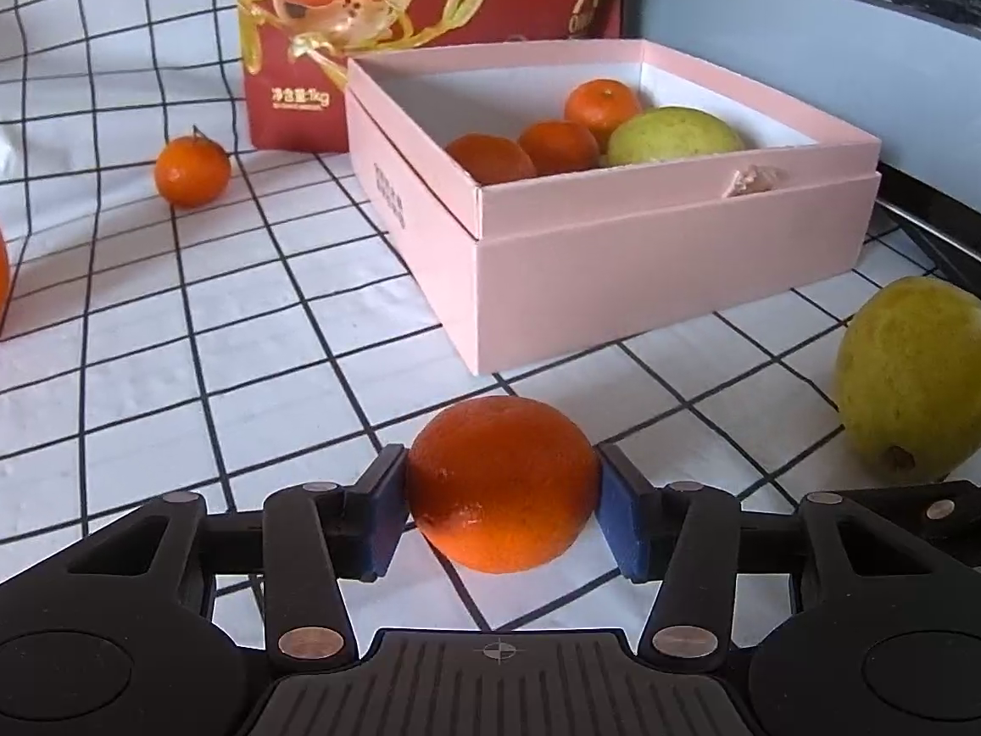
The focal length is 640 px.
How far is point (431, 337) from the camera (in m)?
0.23
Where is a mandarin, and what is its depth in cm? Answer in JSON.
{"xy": [502, 482], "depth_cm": 12.3}
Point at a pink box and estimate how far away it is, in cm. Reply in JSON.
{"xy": [632, 246], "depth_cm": 21.0}
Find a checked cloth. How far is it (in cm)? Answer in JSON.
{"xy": [157, 357], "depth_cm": 21.8}
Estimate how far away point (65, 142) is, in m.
0.31
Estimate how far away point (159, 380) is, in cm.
20.7
